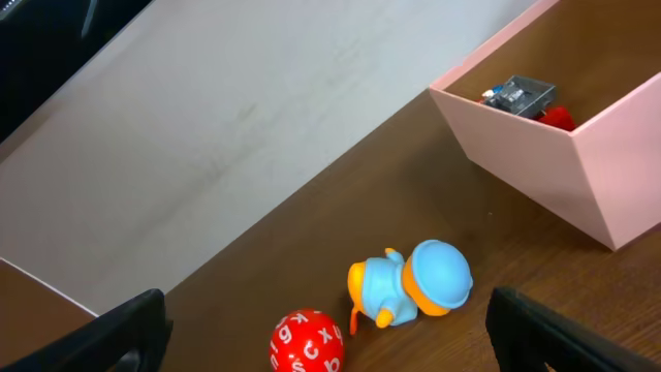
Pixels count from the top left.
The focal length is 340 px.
**Question:** how far should the hand go to the side and up or down to be in front of the red ball
(in cm) A rough figure will do. Number only. Count left and up as positive.
**Answer:** (2, -15)

**Question:** How far is the duck toy from where the fingertips are? (in cm) A rough figure will do. Number only.
**Answer:** 18

**Question:** Report the distance the red ball lies ahead of the fingertips along the gripper's heading. (in cm) A rough figure will do. Number only.
**Answer:** 11

